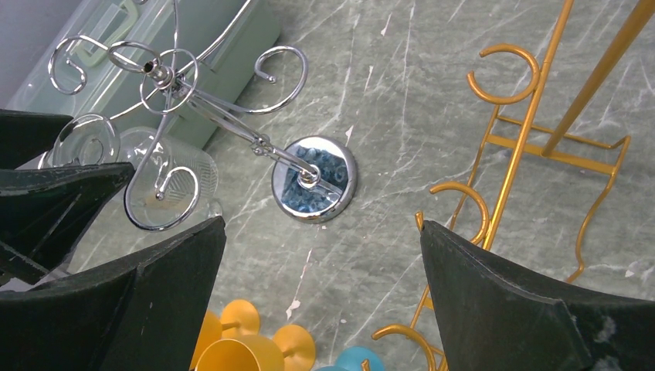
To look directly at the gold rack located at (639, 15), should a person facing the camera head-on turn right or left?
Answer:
left
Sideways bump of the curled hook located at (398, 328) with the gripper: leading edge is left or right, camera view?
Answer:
right
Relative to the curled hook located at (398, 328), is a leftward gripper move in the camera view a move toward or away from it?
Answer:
away from
